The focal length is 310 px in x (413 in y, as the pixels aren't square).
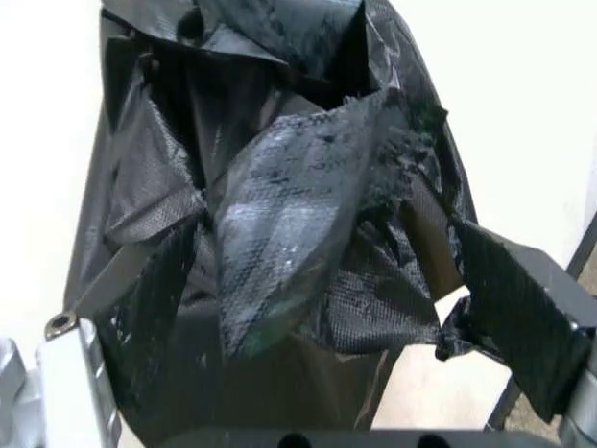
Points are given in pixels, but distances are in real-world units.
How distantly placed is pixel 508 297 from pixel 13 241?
245 millimetres

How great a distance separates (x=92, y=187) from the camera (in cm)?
17.2

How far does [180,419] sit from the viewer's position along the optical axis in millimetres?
193

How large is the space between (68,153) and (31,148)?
17 mm

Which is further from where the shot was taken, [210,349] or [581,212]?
[581,212]

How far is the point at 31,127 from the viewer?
6.98 inches

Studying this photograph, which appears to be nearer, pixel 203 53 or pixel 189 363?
pixel 203 53

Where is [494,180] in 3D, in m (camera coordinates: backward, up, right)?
(-0.479, 0.050, 0.303)

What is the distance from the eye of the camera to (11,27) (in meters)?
0.168

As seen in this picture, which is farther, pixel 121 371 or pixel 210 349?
pixel 210 349

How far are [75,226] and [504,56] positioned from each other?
0.543 m

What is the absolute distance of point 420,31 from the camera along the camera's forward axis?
1.144ft

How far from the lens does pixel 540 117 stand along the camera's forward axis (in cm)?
53.9

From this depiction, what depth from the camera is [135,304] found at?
8.3 centimetres

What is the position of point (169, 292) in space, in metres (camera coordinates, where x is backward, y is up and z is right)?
(-0.102, -0.017, -0.043)

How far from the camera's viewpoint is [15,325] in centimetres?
18.6

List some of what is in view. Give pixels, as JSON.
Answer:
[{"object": "crinkly garbage bag", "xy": [292, 241]}]

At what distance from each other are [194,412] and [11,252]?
12.8 cm
